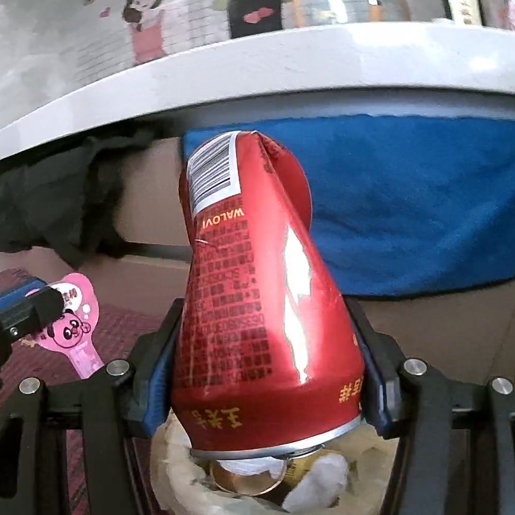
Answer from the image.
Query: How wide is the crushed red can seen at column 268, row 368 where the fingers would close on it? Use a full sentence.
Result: The crushed red can seen at column 268, row 368 is approximately 0.047 metres in width.
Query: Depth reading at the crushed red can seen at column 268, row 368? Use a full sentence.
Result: The distance between the lens and the crushed red can seen at column 268, row 368 is 0.074 metres.
